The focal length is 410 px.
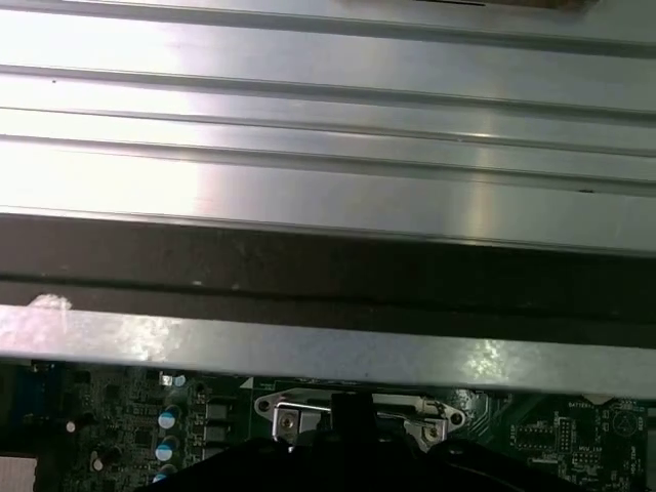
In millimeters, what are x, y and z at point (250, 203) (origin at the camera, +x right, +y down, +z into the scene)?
(-43, -26, 230)

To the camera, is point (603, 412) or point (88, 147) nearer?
point (603, 412)

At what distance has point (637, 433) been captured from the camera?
0.199 meters

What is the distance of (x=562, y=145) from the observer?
9.05 inches

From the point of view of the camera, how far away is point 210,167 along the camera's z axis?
230mm

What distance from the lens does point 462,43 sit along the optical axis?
0.756 feet

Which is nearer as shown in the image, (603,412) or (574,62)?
(603,412)

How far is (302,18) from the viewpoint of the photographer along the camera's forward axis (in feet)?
0.754

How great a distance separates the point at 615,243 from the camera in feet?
0.755

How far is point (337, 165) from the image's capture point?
232 millimetres

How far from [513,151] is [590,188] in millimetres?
50

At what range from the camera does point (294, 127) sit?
22.9 centimetres

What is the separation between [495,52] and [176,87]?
0.601ft

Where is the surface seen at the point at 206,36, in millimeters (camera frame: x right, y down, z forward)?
(-68, -122, 229)

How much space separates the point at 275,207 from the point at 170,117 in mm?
78

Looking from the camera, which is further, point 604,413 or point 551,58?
point 551,58

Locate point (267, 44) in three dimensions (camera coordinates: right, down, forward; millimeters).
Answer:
(-33, -117, 229)

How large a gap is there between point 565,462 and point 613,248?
0.120m

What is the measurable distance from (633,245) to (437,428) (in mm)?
156

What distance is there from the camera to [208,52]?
22.9 centimetres
